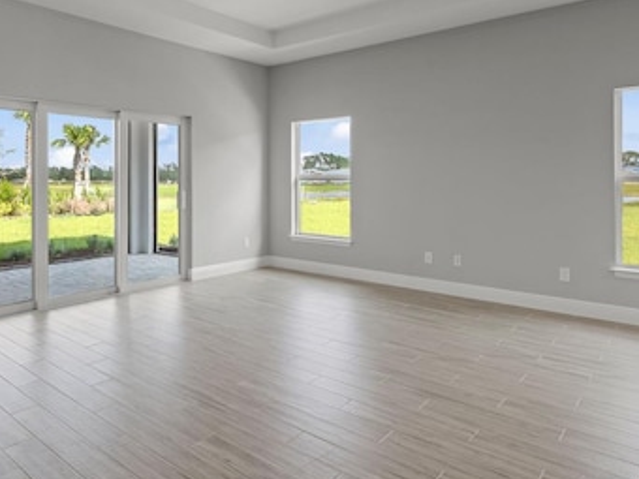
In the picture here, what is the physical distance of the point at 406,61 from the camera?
237 inches

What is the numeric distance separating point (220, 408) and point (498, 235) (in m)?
3.73

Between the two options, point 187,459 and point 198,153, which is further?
point 198,153

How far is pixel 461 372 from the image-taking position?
369 cm

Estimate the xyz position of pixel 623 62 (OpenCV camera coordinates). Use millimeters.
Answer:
(2595, -1574, 4875)

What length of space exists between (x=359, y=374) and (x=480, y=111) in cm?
335

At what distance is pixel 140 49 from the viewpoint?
17.5ft

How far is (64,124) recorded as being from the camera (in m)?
4.80

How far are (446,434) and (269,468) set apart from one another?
936 mm

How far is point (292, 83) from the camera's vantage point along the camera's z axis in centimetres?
697

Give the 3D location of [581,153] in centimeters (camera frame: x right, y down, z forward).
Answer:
(234, -83, 515)

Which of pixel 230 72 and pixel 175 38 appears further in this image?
pixel 230 72

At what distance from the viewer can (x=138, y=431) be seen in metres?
2.62

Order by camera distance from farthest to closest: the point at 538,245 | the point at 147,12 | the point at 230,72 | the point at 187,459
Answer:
the point at 230,72 → the point at 538,245 → the point at 147,12 → the point at 187,459

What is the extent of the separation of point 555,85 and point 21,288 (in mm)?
5467

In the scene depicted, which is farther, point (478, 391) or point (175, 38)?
point (175, 38)

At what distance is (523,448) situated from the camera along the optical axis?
2.74 m

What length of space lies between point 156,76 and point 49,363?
3465mm

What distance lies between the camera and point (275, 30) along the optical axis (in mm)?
6145

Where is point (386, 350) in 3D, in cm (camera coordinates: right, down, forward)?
(45, 79, 405)

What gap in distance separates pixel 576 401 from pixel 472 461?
3.51 ft

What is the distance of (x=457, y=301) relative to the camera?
5732 mm

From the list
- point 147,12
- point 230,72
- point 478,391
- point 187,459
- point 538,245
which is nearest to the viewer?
point 187,459
